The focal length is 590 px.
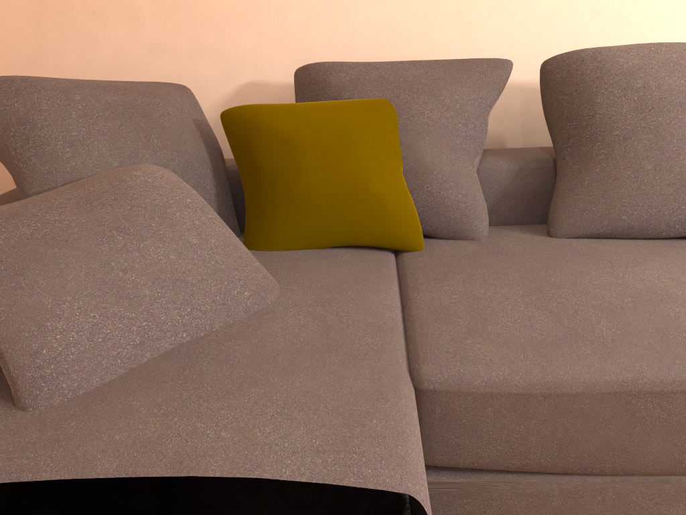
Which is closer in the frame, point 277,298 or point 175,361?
point 175,361

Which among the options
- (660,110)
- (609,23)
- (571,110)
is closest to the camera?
(660,110)

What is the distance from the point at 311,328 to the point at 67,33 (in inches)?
70.6

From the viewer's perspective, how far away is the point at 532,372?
45.6 inches

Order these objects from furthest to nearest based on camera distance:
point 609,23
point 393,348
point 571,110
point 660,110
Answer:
point 609,23 > point 571,110 > point 660,110 > point 393,348

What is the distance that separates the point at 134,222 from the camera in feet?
4.24

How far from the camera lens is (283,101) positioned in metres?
2.41

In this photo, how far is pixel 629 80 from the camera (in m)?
1.77

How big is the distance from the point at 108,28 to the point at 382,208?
4.60 ft

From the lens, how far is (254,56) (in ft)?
7.71

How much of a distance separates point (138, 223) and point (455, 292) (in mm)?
768

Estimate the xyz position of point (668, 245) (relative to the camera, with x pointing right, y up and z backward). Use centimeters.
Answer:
(95, 3, -174)

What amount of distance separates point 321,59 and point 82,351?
1.62 m

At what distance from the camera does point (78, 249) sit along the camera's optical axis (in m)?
1.19

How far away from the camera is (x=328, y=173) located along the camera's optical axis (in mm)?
1756

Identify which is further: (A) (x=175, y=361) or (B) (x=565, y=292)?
(B) (x=565, y=292)

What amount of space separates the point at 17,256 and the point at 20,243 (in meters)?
0.04

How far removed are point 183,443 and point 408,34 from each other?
185cm

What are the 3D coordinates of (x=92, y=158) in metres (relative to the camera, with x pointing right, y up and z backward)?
(-0.69, 0.27, -1.63)

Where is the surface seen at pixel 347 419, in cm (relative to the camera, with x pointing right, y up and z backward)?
(1, -27, -101)

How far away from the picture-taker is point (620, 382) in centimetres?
114

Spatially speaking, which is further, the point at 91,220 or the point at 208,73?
the point at 208,73

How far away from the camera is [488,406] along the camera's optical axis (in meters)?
1.17
